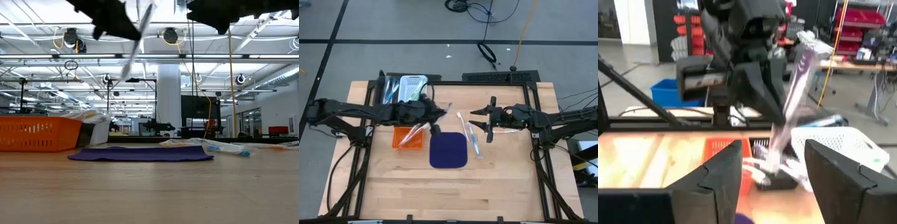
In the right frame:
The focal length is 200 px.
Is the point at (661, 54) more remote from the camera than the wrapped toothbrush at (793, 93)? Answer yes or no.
yes
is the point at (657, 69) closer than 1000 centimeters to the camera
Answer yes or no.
yes
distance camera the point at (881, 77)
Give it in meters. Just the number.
2.666
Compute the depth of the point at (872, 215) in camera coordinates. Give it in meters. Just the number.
0.053
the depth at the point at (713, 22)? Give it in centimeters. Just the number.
27.3
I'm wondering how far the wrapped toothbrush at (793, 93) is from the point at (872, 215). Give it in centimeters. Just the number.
15.1
